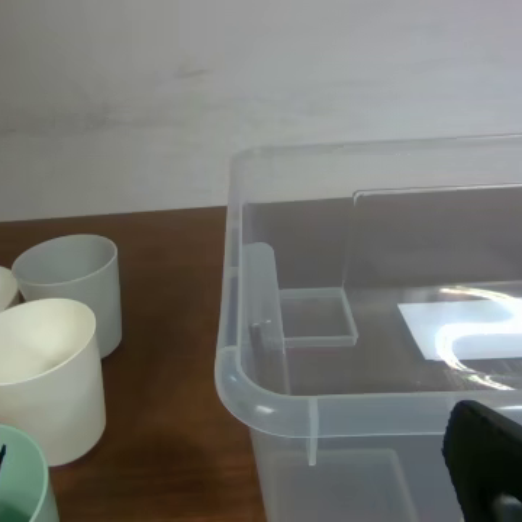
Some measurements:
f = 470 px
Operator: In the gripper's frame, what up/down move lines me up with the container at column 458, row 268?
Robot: Shift 4.4 inches down.
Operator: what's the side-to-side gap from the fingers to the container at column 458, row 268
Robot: Something like 7.9 inches right.
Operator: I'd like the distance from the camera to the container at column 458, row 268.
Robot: Somewhere near 15.9 inches.
